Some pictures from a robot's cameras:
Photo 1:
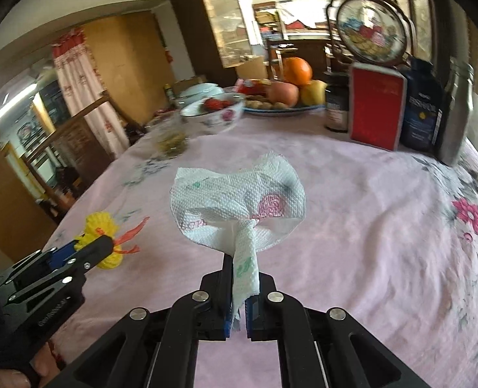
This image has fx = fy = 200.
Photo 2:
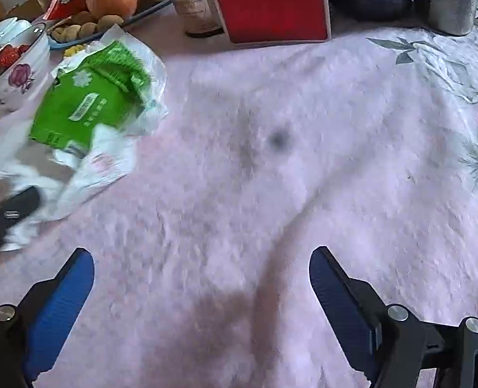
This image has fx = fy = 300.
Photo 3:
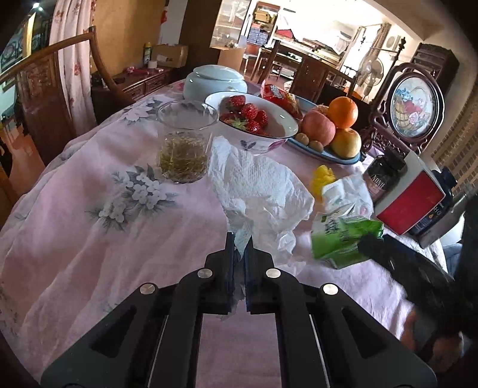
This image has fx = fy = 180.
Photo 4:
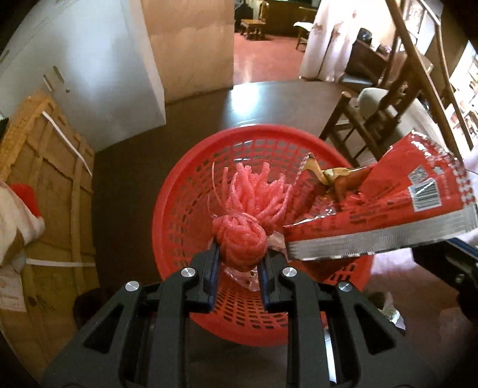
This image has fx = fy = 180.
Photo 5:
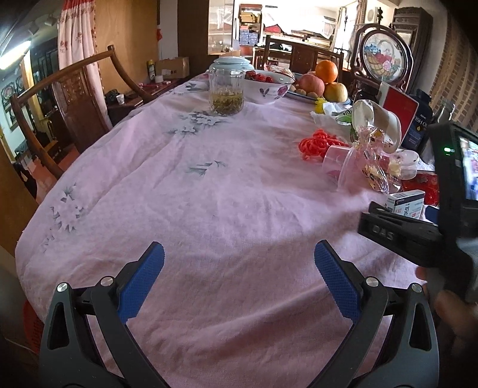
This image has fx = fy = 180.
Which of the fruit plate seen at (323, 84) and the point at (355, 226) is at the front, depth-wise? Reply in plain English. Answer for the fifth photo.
Pretty sure it's the point at (355, 226).
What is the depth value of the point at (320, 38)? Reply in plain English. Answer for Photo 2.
I'd estimate 23.0 cm.
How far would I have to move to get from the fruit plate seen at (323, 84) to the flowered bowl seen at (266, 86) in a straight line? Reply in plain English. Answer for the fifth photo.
They're about 22.7 cm apart.
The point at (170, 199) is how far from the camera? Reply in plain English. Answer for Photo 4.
It's 14.7 cm away.
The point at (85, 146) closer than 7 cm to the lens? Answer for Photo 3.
no
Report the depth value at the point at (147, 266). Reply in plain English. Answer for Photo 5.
Somewhere near 8.3 cm.
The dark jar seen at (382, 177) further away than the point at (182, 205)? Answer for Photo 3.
yes
